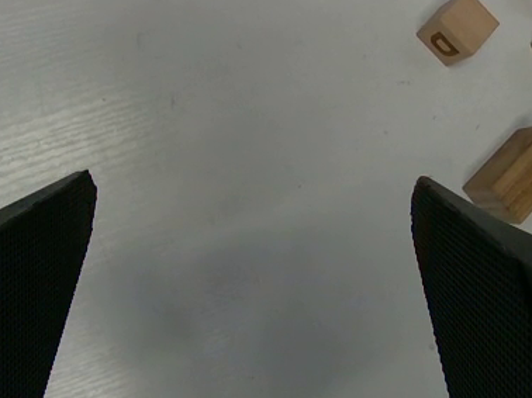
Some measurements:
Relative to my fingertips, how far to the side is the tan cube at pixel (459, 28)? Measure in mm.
116 mm to the right

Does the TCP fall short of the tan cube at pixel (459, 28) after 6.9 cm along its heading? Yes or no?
yes

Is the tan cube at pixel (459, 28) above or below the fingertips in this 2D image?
above

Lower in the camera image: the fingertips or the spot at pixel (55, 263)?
the spot at pixel (55, 263)

